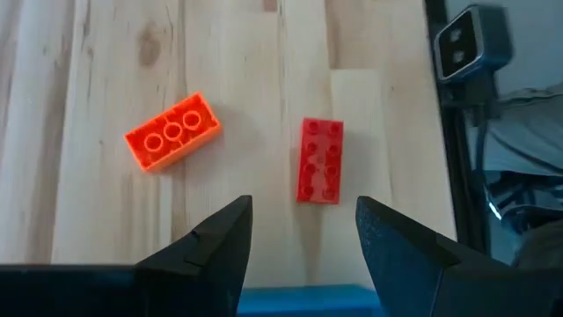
- Which way should the camera pan to push the orange-red block at pixel (171, 143) out of the frame as quickly as possible: left or right?
- Right.
- In the camera image, which one lacks the other on its right side: the orange-red block at pixel (171, 143) or the red block at pixel (320, 160)?
- The red block.
